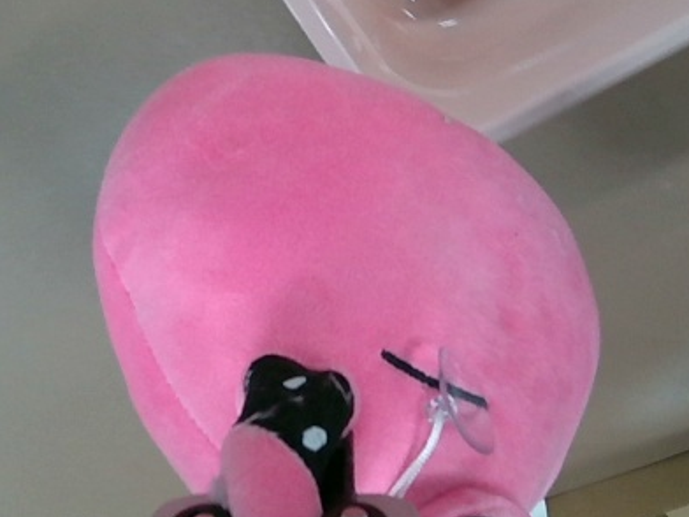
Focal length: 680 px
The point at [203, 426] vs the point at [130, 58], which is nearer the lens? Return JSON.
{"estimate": "point at [203, 426]"}

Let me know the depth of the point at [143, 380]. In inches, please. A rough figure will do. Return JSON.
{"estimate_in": 8}

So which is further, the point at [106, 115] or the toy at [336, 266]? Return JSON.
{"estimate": "point at [106, 115]"}

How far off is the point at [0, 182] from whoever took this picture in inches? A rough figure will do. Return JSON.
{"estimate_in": 21}

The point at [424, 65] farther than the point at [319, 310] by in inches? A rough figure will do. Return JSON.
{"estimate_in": 10}

